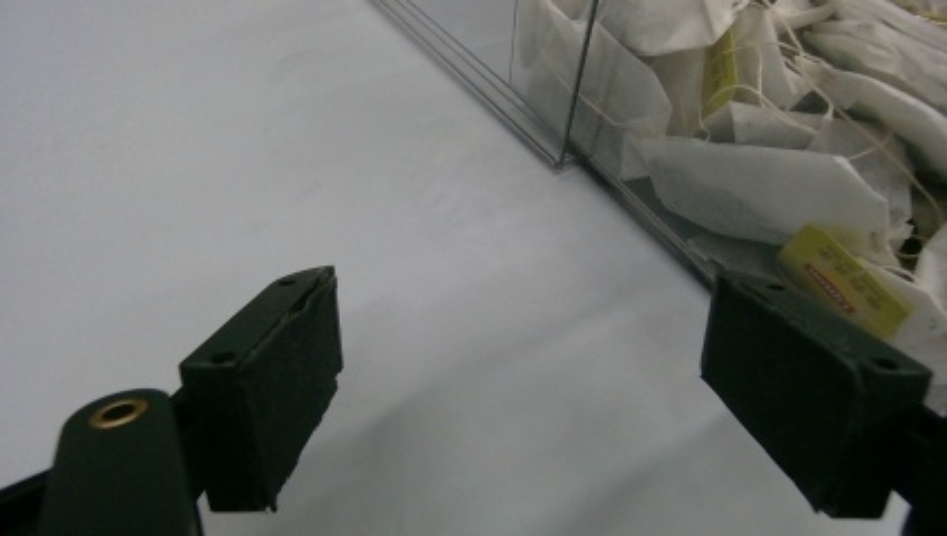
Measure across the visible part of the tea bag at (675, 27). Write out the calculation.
Physical size ≈ 3.2 cm
Opposite edges: (606, 27), (727, 27)
Size in the image = 727 - 606 = 121 px
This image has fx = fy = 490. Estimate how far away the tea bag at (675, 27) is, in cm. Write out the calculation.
Distance = focal length × physical size / size in the image = 490 × 3.2 / 121 = 13.0 cm
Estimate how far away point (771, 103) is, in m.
0.107
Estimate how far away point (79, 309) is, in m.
0.131
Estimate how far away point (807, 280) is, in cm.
11.6
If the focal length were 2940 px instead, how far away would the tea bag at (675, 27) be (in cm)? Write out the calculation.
Distance = focal length × physical size / size in the image = 2940 × 3.2 / 121 = 77.8 cm
